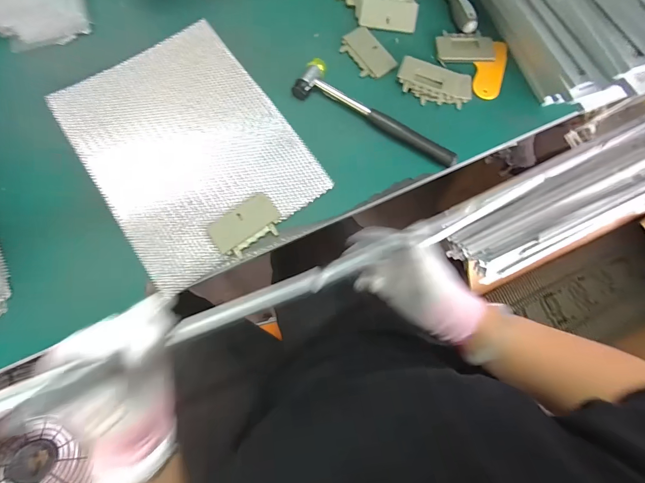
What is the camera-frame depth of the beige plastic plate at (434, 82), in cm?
47.7
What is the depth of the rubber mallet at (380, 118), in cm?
46.0
